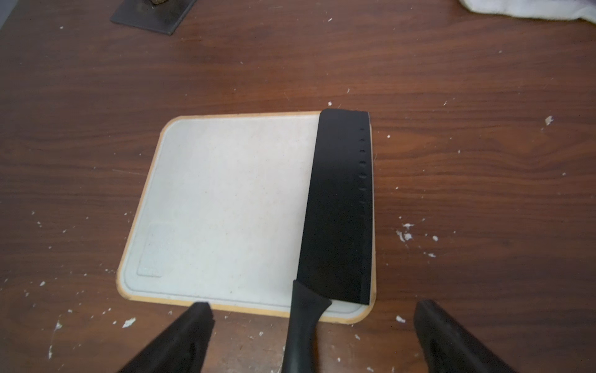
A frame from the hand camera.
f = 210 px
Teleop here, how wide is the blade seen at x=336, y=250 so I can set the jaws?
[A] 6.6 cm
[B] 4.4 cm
[A] 6.6 cm
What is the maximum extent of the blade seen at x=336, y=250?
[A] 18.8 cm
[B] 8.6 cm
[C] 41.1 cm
[A] 18.8 cm
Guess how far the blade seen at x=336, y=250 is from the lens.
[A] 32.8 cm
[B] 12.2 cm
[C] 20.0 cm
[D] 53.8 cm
[C] 20.0 cm
